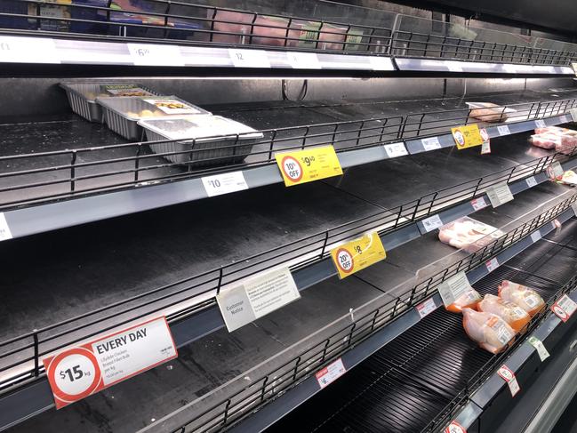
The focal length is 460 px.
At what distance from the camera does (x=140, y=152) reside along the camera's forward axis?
3.31 feet

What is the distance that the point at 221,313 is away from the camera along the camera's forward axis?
950mm

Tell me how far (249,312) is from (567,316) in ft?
7.14

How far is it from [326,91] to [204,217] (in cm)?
92

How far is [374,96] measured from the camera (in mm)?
2281

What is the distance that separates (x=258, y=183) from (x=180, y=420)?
0.54m

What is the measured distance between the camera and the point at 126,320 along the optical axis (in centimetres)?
89

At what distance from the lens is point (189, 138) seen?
0.90 m

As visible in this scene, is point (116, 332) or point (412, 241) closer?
point (116, 332)

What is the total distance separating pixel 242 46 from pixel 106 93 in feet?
1.29

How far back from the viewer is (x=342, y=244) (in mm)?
1321

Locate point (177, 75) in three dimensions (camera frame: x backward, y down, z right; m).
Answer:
(-1.06, -0.32, -0.25)

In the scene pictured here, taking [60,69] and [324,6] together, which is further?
[324,6]

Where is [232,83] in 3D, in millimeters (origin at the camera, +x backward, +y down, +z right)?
(-1640, -472, -198)

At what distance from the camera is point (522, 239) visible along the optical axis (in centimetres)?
234

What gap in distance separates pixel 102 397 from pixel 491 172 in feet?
6.57

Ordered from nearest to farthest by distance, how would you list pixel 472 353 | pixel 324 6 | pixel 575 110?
1. pixel 324 6
2. pixel 472 353
3. pixel 575 110

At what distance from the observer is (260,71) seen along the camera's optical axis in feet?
3.90

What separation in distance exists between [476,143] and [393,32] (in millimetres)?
544

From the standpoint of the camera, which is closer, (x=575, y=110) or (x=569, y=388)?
(x=569, y=388)

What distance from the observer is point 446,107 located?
238cm

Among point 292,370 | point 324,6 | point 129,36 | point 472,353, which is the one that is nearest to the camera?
point 129,36

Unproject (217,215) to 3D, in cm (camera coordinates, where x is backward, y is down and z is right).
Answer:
(-146, 0, -22)
